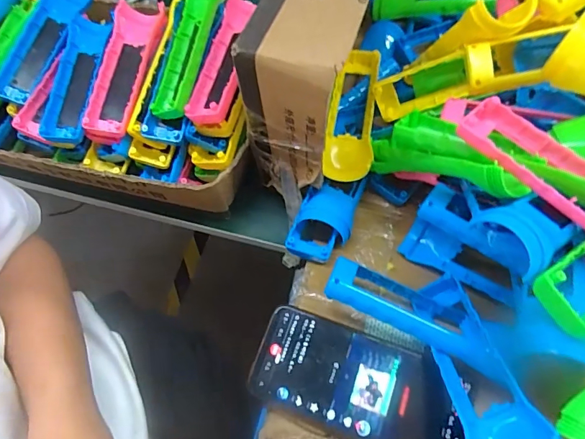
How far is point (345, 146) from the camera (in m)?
0.40
